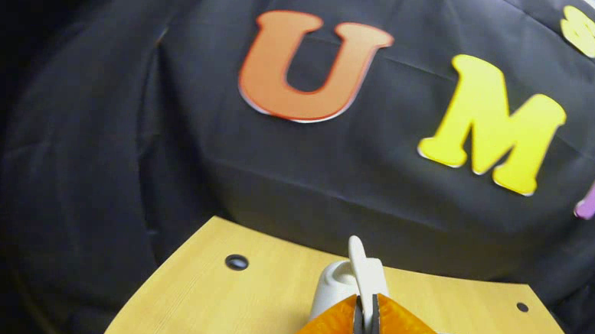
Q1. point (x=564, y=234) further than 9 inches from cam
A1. yes

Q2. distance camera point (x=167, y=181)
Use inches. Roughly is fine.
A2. 24 inches

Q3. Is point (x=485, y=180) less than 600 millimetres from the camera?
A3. yes

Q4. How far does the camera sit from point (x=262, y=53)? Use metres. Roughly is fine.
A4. 0.47 metres

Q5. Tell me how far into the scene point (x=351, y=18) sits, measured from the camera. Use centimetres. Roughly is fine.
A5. 40 centimetres

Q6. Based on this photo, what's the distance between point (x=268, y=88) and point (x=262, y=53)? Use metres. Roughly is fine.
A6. 0.09 metres

